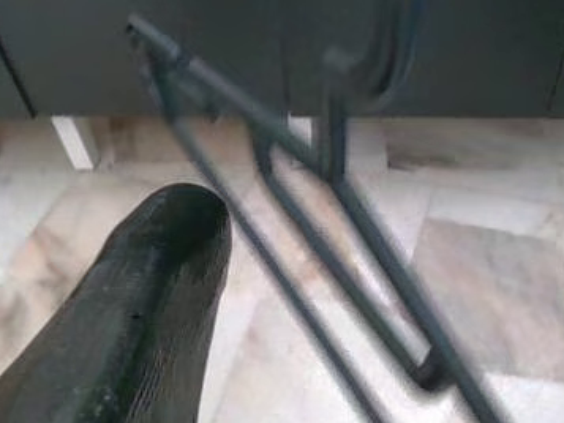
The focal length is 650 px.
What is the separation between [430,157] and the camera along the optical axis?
113.1 centimetres

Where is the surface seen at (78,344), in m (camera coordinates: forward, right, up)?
(0.065, -0.019, -0.013)

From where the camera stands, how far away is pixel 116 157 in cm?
119.5

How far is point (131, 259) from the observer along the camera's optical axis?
3.05 inches

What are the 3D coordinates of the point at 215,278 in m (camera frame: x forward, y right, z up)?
(0.098, -0.009, -0.010)

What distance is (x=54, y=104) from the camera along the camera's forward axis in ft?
3.104

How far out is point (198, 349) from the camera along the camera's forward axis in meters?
0.089

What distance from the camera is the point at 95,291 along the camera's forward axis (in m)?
0.073

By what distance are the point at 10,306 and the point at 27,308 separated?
27 millimetres

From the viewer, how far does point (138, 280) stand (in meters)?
0.073

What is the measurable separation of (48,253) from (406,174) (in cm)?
59.8

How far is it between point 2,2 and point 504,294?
30.98 inches

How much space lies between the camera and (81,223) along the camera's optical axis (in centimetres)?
110.5

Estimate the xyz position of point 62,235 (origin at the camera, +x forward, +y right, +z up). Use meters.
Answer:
(1.093, -0.350, -0.039)

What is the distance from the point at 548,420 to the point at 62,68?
2.624ft

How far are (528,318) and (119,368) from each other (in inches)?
37.18

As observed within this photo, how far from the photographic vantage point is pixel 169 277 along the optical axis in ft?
0.250
